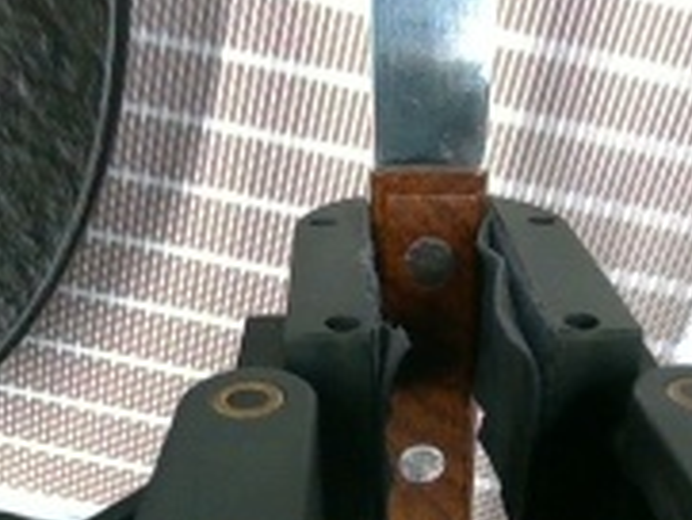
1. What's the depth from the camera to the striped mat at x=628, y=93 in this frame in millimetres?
About 147 mm
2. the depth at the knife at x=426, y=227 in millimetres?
About 102 mm
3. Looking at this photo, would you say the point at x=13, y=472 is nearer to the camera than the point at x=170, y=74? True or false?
False
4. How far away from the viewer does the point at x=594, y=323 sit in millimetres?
About 83 mm
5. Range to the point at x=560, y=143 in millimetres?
About 150 mm
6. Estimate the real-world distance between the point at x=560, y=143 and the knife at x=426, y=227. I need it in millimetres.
About 59 mm
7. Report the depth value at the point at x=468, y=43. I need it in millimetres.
About 98 mm
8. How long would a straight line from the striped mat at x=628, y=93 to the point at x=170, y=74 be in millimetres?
About 81 mm
